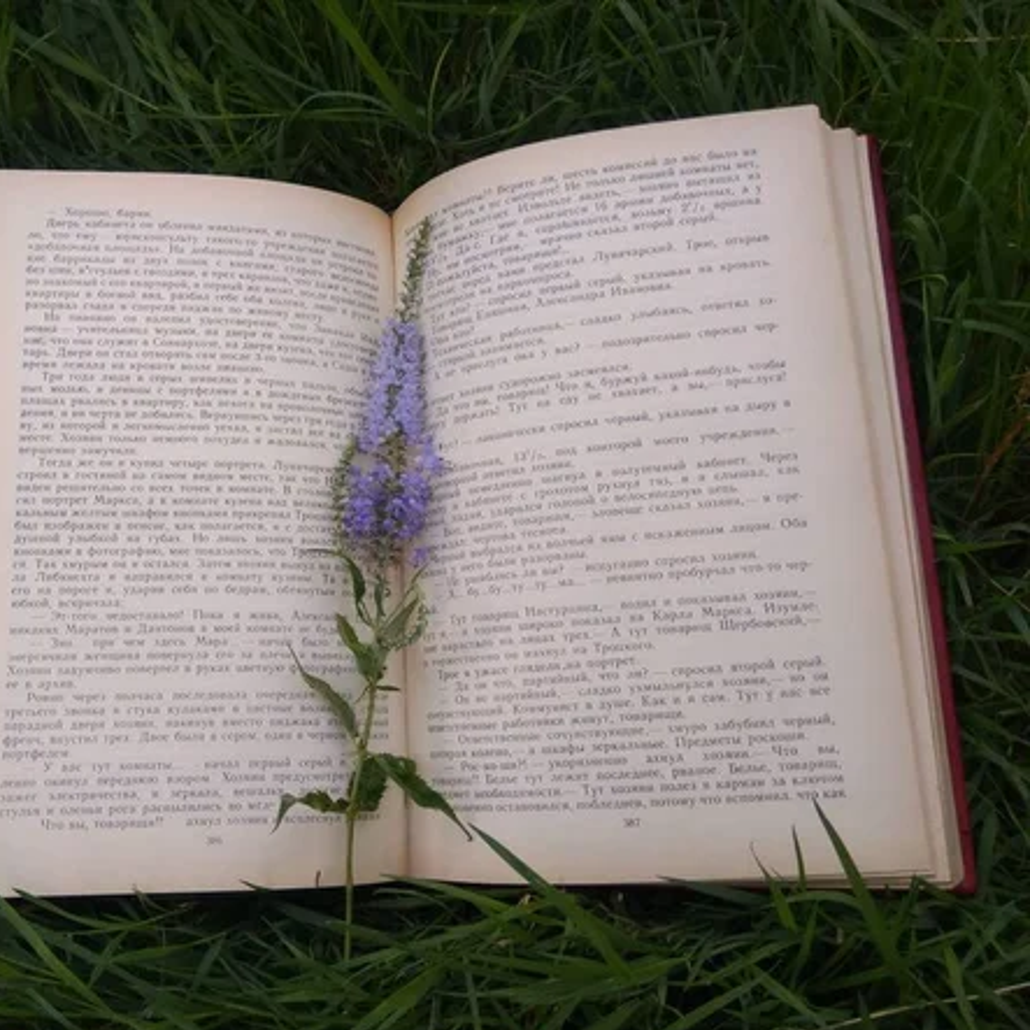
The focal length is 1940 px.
Distance of the book page at pixel (661, 521) from the lens?
a) 49.6 centimeters b) 27.3 centimeters c) 15.1 centimeters
a) 49.6 centimeters
How long would a straight line from the red book cover at pixel (924, 524) to the open book at pixel (556, 528) be?
a) 9.3 centimeters b) 4.3 centimeters
a) 9.3 centimeters
How far away from the viewer does the open book at pixel (556, 528) sit?
a) 50.1 centimeters b) 76.8 centimeters
a) 50.1 centimeters
Determine whether the purple flower at pixel (391, 449) is positioned at a distance of less than 30 centimeters from the camera.
a) No b) Yes
a) No
Between the book page at pixel (661, 521) and the flower stem at pixel (354, 810), how far is it?
a) 10.7 centimeters b) 16.7 centimeters
a) 10.7 centimeters
